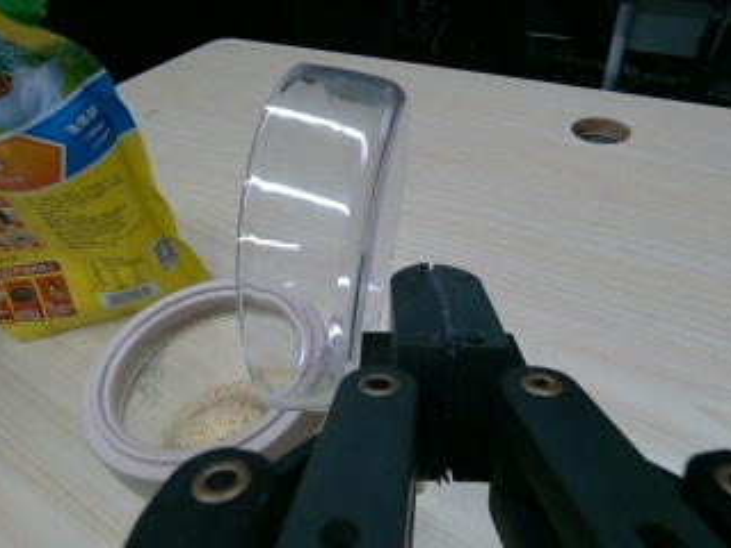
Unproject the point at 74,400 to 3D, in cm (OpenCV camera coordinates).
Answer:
(-15.8, 6.9, 27.5)

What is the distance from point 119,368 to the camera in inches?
6.67

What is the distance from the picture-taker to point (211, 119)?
0.52m

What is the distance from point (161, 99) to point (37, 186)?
36.1 cm

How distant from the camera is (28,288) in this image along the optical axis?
294mm

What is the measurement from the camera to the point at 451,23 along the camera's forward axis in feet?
6.33

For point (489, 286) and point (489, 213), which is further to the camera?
point (489, 213)

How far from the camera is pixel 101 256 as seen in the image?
0.28m

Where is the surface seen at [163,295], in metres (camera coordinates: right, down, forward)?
(-0.124, 0.013, 0.312)

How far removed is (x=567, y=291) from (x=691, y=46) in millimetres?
1498

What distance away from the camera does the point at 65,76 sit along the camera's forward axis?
0.752 ft

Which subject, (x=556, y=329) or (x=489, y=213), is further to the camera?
(x=489, y=213)

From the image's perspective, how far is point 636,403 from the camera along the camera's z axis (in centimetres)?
23.7

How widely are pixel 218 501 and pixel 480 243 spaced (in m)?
0.30

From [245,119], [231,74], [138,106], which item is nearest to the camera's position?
[245,119]

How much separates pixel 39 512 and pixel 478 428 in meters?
0.24

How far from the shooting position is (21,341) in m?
0.31
